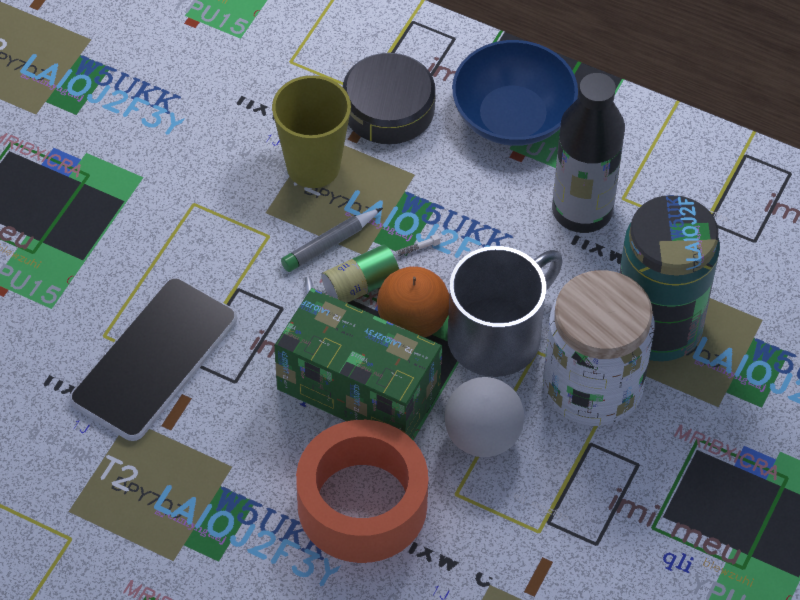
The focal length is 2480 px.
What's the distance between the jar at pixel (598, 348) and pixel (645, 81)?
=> 152 centimeters
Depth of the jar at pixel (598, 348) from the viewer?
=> 200 centimeters
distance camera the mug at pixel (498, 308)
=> 216 centimeters
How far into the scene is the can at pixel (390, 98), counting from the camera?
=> 225 centimeters
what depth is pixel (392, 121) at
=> 224 centimeters
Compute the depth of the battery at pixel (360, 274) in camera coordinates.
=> 215 centimeters
